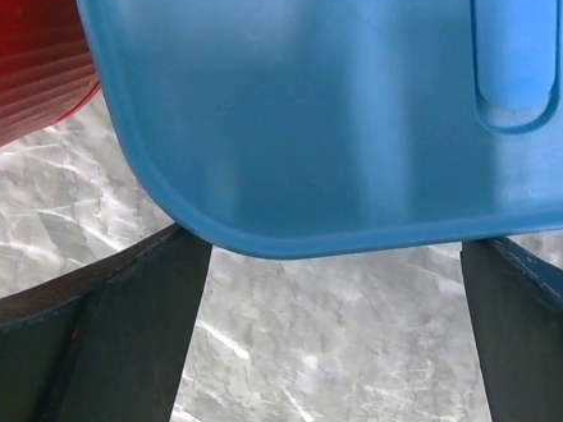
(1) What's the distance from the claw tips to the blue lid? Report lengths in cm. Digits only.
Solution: 5.7
